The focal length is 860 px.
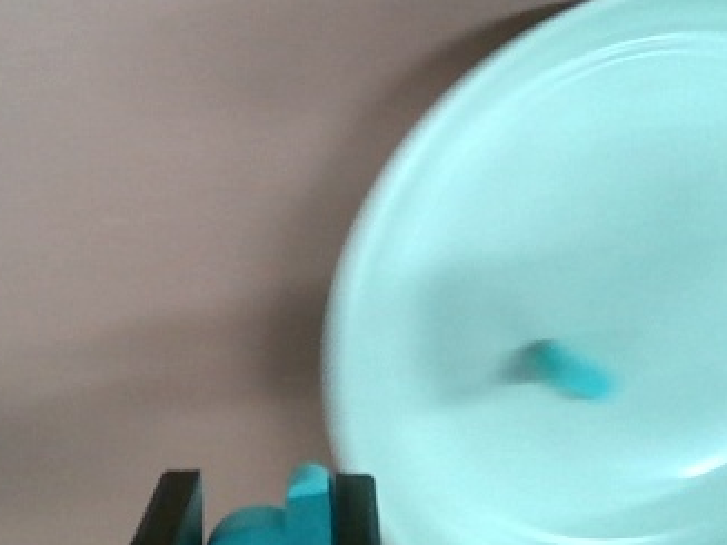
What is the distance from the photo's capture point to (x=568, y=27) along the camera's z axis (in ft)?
0.673

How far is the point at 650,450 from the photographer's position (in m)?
0.273

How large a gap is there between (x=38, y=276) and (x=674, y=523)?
0.208 meters

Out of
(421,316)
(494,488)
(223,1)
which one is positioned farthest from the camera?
(494,488)

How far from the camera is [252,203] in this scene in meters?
0.234

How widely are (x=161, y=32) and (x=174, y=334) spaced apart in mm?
84

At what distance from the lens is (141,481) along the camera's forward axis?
0.848 feet

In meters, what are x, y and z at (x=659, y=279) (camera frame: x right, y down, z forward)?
(0.086, 0.002, 0.254)

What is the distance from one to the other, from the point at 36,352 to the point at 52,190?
0.048 meters

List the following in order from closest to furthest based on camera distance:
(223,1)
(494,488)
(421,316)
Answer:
(223,1), (421,316), (494,488)

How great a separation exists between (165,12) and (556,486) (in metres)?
0.181

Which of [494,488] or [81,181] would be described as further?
[494,488]

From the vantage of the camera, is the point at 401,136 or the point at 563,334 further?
the point at 563,334

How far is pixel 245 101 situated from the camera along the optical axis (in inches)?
8.82

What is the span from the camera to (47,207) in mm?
227

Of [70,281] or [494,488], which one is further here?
[494,488]

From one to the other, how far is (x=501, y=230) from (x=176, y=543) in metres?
0.135

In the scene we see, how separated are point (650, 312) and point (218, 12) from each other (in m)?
0.150

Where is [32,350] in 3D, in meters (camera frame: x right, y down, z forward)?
(-0.093, 0.022, 0.240)

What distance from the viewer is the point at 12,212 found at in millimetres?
226

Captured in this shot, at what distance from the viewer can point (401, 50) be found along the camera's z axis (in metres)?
0.225

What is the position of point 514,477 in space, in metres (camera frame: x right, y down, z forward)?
(0.046, 0.062, 0.268)

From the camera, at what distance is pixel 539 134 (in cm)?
23.2
